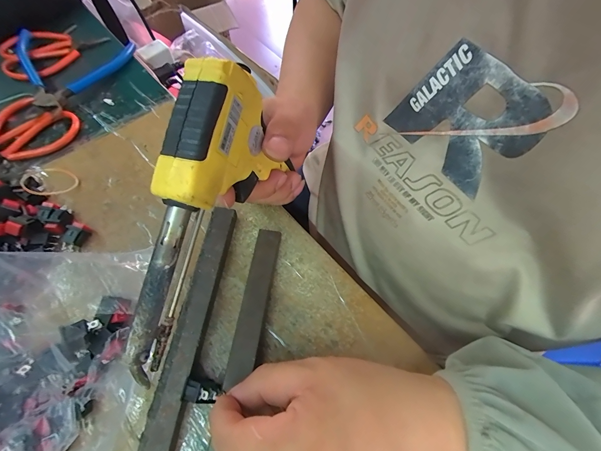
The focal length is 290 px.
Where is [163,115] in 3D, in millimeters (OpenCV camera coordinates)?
(-156, -126, 327)

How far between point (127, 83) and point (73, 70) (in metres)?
0.072

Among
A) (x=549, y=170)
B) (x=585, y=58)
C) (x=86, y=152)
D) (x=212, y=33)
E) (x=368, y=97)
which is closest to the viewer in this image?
(x=585, y=58)

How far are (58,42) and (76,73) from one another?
0.047 metres

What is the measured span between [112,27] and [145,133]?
347 mm

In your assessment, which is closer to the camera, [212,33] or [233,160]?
[233,160]

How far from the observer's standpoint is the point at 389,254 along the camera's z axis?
26.5 centimetres

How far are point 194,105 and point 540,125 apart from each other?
20.0 cm

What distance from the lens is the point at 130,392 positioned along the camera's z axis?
190 mm

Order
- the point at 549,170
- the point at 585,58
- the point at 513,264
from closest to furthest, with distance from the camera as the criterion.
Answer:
the point at 585,58
the point at 549,170
the point at 513,264

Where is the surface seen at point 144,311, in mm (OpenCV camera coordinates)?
(-80, 44, 148)

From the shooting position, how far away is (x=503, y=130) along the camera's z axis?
194 millimetres

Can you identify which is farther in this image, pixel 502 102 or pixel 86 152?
pixel 86 152

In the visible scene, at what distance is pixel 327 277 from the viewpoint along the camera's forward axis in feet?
0.841

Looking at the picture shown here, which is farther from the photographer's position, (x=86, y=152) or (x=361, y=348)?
(x=86, y=152)

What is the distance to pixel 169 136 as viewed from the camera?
0.153 meters

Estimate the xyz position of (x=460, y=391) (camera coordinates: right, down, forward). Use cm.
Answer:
(9.3, 9.7, 16.7)

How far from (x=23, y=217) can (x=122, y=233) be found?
72 mm

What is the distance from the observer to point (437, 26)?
19.4 centimetres

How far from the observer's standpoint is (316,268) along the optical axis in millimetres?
259

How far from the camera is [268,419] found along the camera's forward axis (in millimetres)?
142

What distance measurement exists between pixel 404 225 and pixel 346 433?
6.62 inches

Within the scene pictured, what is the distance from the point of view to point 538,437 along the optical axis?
0.146 meters
